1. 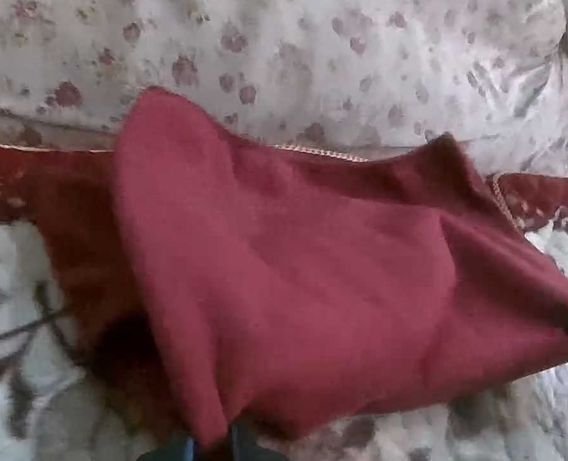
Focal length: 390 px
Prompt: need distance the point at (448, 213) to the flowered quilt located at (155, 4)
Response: ~31 cm

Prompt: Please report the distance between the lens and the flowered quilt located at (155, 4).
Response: ~31 cm

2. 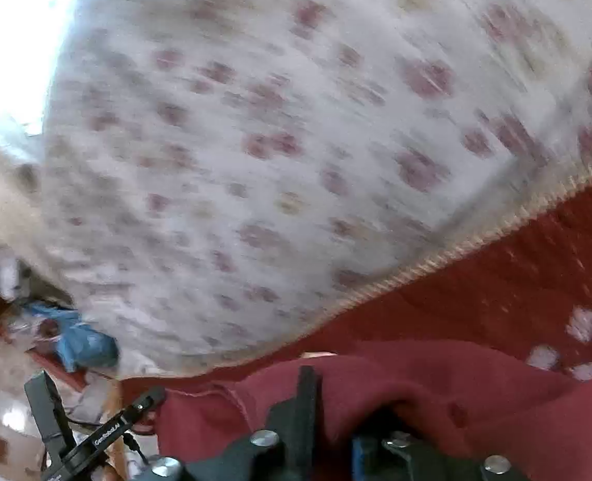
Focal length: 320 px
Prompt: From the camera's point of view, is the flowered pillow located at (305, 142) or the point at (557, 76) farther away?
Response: The flowered pillow located at (305, 142)

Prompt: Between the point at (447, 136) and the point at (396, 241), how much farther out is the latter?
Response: ~5 cm

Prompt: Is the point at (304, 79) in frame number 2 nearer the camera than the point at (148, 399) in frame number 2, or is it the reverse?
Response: The point at (304, 79) in frame number 2

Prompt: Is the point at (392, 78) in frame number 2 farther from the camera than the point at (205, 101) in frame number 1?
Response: No

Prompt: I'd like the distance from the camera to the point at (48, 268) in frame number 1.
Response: ~20 cm

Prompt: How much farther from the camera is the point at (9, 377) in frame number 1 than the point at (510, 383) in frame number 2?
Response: 3 cm

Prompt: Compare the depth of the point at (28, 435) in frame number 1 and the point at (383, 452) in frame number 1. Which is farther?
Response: The point at (383, 452) in frame number 1

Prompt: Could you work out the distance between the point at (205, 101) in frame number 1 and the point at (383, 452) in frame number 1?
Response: ~33 cm

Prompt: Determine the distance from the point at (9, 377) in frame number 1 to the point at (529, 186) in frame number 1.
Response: ~71 cm

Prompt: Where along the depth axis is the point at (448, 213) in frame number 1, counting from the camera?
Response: ~31 cm

